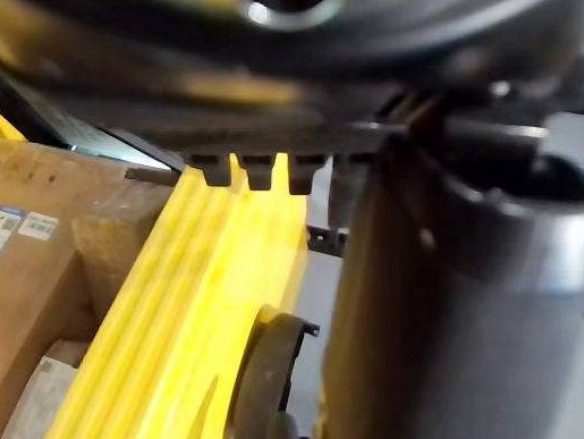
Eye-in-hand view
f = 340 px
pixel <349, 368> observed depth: 0.063 m
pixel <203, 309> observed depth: 0.201 m
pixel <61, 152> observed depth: 0.478 m
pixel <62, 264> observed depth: 0.390 m
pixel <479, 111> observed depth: 0.048 m
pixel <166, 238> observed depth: 0.204 m
